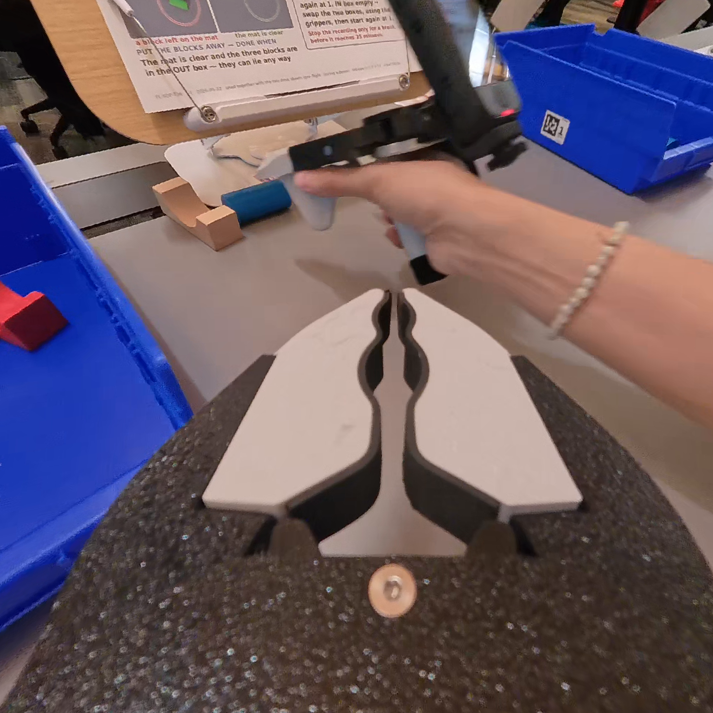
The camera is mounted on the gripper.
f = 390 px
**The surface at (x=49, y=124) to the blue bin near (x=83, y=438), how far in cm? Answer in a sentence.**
That's roughly 275.5 cm.

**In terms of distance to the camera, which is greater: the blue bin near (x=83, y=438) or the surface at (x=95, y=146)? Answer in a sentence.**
It would be the surface at (x=95, y=146).

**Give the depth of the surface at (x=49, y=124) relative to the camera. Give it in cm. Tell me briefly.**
Approximately 218.5 cm.

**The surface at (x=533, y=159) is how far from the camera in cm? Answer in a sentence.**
That's 46.9 cm.

